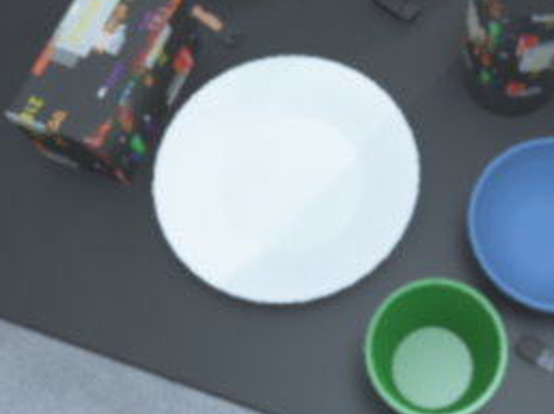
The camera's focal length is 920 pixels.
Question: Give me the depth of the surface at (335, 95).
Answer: 0.683 m.

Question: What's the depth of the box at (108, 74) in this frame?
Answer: 0.642 m.

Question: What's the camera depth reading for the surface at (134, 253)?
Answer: 0.677 m.

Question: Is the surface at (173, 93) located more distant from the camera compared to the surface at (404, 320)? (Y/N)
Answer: Y.

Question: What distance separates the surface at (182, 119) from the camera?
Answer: 0.682 m.

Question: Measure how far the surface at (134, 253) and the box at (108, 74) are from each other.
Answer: 0.127 m.

